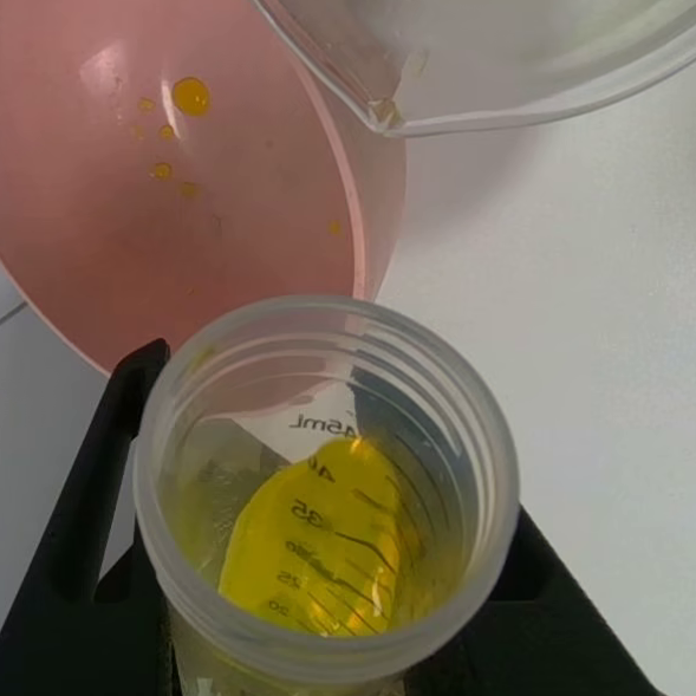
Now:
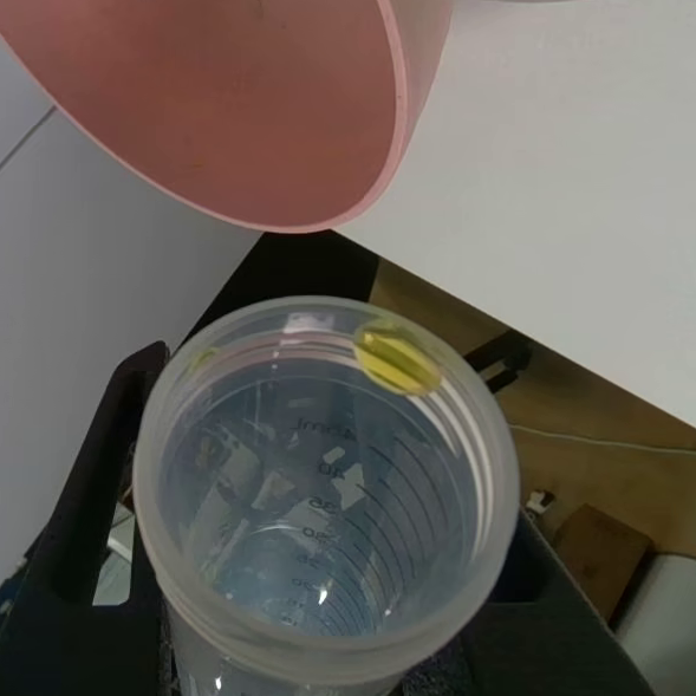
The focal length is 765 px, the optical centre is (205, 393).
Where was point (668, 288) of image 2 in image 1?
[598, 515]
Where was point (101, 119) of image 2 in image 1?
[60, 308]
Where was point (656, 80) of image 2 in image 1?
[573, 311]
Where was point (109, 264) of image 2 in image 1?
[40, 481]
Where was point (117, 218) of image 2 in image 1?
[55, 435]
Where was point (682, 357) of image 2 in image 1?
[617, 589]
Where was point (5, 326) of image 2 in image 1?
out of view
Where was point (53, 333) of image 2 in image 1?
out of view
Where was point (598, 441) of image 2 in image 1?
out of view
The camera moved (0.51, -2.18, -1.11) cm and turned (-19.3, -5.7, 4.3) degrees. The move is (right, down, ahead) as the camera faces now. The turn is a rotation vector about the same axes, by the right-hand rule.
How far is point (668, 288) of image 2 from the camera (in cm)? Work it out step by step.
Match in image 1: (598, 515)
Lens distortion: small
Without the rotation = (598, 515) rotated by (19.3, 5.7, -4.3) degrees = (704, 219)
Parallax in y = 219 - 288 = -69 px
Pixels from centre = 219 - 393 = -174 px
Depth = (focal length * move down - pixels from centre * move ahead) / parallax = (765 * (-2.18) - (-174) * (-1.11)) / (-69) = (-1667.7 - 193.14) / (-69) = -1860.84 / (-69) = 27.0 cm
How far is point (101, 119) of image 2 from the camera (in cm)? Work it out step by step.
Match in image 1: (60, 308)
Lens distortion: small
Without the rotation = (60, 308) rotated by (19.3, 5.7, -4.3) degrees = (111, 39)
Parallax in y = 39 - 119 = -80 px
Pixels from centre = 39 - 393 = -354 px
Depth = (focal length * move down - pixels from centre * move ahead) / parallax = (765 * (-2.18) - (-354) * (-1.11)) / (-80) = (-1667.7 - 392.94) / (-80) = -2060.64 / (-80) = 25.8 cm
